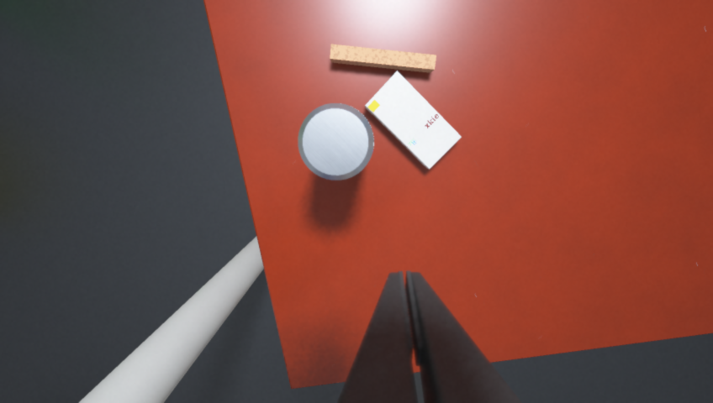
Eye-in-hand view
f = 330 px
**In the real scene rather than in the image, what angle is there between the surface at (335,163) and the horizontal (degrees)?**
~0 degrees.

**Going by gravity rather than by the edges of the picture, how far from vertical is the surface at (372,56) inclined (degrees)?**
~90 degrees.

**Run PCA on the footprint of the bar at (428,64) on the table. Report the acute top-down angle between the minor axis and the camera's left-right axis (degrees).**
~88 degrees.

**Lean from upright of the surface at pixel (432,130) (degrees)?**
~90 degrees.

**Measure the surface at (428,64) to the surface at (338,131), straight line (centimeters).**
~16 cm.

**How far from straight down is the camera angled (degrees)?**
~11 degrees.

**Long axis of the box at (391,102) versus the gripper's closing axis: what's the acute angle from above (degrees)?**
~45 degrees.

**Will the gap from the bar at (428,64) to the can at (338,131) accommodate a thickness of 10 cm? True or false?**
False.

